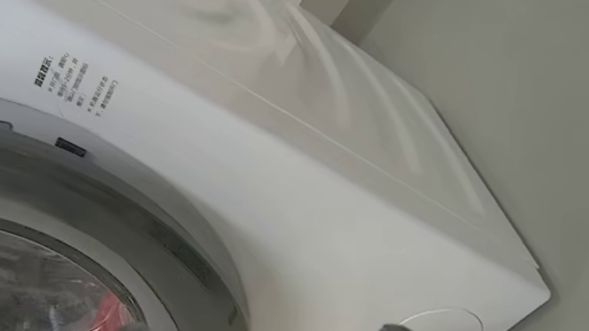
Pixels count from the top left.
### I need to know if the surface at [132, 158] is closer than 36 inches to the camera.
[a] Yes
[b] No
[a]

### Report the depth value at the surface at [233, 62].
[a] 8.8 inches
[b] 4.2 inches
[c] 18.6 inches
[c]

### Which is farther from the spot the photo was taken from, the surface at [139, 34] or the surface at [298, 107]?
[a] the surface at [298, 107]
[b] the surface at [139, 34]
[a]

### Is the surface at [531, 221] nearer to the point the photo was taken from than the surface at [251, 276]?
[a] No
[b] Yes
[a]

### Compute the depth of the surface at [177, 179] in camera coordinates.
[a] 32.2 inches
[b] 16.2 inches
[b]

